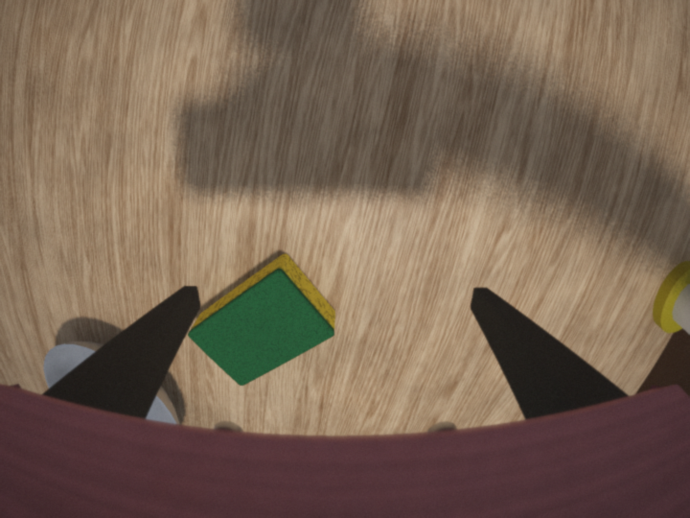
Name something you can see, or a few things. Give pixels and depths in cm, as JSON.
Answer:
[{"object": "sponge", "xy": [264, 322], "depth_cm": 26.4}]

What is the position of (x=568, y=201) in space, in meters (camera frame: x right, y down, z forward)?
(0.190, -0.048, 0.258)

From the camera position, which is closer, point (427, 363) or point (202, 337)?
point (202, 337)

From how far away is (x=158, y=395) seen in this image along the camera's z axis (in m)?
0.285

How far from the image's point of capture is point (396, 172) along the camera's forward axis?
0.252 m

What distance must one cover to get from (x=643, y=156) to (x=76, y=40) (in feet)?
1.685

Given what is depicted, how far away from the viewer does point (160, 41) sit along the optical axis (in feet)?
0.683

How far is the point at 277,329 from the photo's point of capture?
0.266 meters

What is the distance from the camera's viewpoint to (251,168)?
0.250m

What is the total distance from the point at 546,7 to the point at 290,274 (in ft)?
0.955

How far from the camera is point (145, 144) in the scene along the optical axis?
0.788 feet

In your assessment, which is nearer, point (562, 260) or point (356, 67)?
point (356, 67)

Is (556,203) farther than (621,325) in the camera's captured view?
No

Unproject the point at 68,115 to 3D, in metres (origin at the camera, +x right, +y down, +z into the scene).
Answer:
(-0.240, -0.124, 0.225)

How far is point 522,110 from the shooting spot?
230mm

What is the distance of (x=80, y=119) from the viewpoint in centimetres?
22.8

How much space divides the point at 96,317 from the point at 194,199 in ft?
0.610

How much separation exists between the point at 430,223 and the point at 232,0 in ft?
0.743
